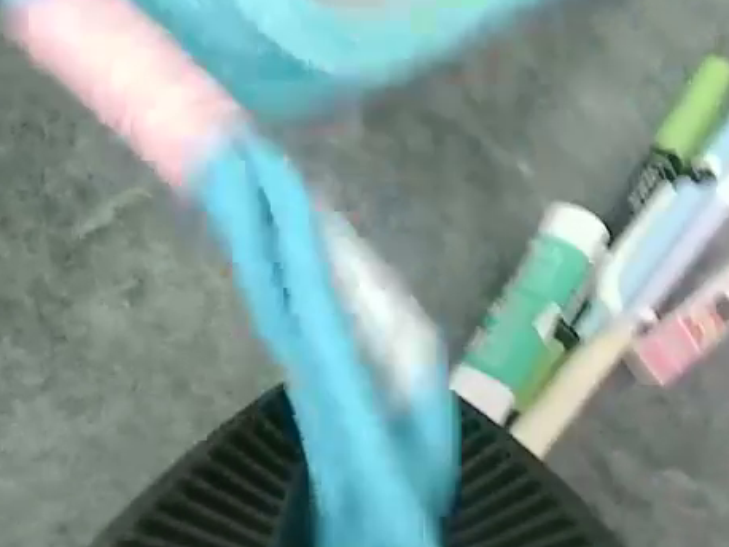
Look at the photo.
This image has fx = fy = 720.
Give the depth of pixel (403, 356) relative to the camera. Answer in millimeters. 111
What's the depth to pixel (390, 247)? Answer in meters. 0.22
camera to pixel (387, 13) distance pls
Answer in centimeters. 23
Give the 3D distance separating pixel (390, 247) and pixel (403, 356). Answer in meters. 0.11
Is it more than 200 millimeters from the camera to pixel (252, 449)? No
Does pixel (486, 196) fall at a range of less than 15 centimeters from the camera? No
